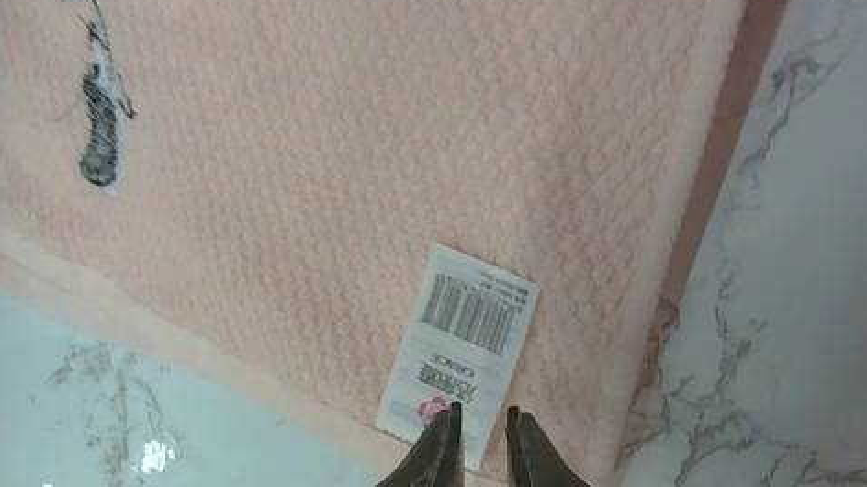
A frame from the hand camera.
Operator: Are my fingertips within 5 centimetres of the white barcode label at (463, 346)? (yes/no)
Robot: Yes
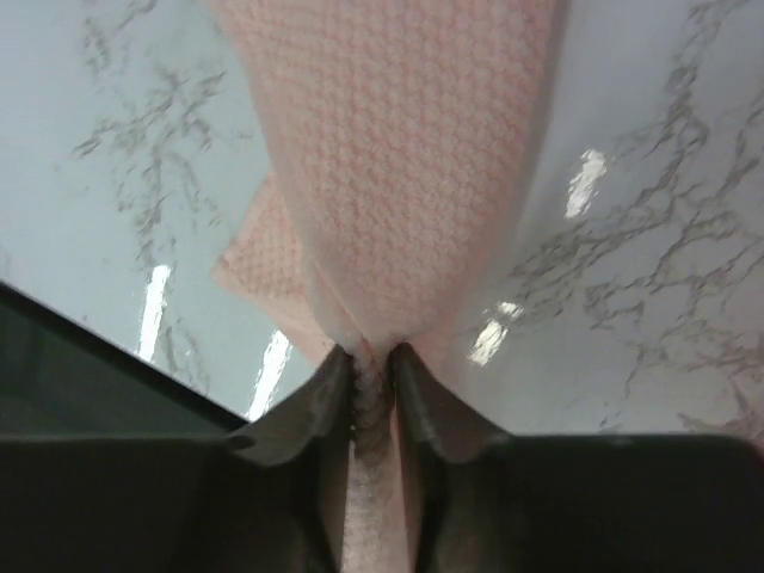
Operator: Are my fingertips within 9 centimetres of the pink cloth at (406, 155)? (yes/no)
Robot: Yes
